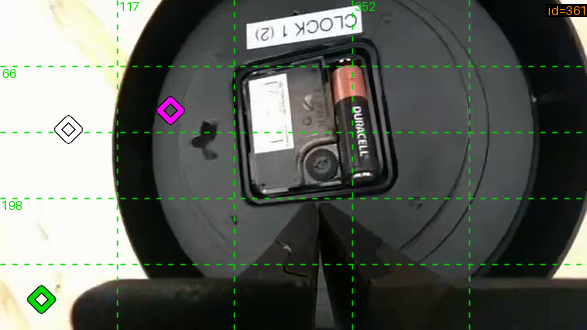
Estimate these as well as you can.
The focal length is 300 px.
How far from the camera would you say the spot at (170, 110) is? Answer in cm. 16.4 centimetres
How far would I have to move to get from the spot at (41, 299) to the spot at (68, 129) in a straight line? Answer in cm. 12.0 centimetres
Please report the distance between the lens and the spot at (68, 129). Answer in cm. 21.4 centimetres
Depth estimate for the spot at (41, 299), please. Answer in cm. 20.5 centimetres
